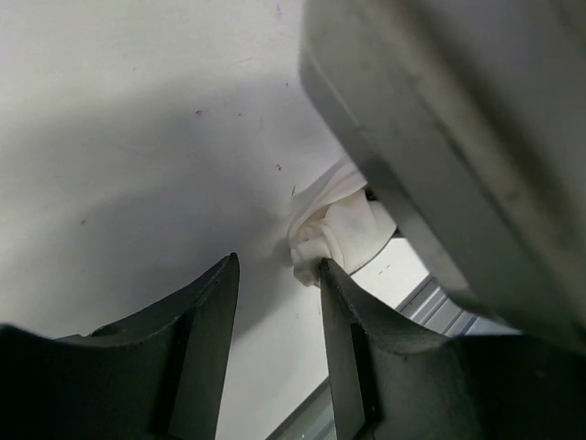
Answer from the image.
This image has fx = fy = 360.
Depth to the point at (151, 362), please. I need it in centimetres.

~6.3 centimeters.

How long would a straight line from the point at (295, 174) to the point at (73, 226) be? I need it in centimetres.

~9.3 centimeters.

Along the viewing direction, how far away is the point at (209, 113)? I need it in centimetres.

~13.7 centimeters.

